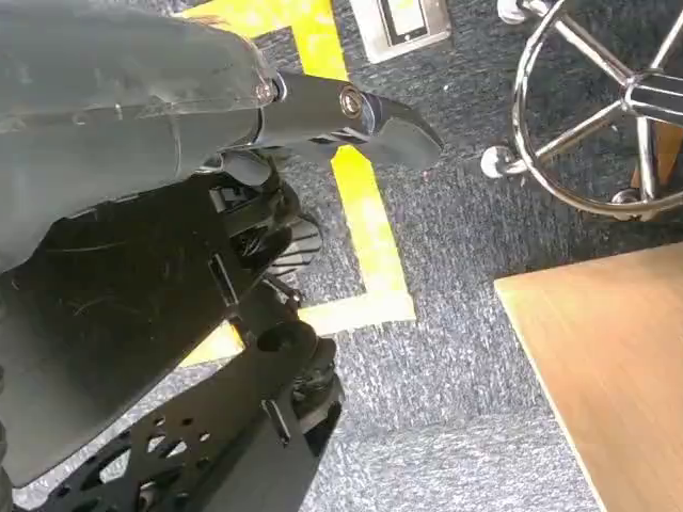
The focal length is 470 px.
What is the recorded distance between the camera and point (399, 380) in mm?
588

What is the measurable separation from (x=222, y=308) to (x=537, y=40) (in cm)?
36.4

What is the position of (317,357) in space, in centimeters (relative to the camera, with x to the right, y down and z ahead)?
(-1.6, 6.9, 31.2)

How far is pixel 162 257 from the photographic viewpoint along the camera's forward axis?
0.679 feet

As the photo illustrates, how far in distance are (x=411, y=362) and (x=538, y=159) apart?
0.279 meters

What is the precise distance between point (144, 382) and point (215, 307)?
50mm

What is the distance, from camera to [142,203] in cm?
20.1

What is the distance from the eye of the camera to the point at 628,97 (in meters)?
0.422

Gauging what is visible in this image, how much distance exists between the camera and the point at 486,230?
1.731 ft

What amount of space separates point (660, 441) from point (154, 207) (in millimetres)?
329

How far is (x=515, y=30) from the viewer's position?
468mm

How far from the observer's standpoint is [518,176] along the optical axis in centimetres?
51.0

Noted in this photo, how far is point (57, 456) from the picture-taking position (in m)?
0.169

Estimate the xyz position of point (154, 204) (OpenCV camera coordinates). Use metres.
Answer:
(-0.084, -0.023, 0.206)

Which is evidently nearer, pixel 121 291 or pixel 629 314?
pixel 121 291

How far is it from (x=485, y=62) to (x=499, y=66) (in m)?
0.016

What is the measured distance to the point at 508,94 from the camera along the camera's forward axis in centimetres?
48.7

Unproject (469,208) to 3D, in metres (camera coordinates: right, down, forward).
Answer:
(0.142, -0.053, 0.522)

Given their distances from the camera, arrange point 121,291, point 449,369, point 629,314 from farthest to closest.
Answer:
point 449,369 > point 629,314 > point 121,291

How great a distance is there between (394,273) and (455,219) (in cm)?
9.4

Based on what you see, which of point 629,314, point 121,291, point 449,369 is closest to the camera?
point 121,291

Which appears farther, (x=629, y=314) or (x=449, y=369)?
(x=449, y=369)

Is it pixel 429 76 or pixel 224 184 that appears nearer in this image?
pixel 224 184
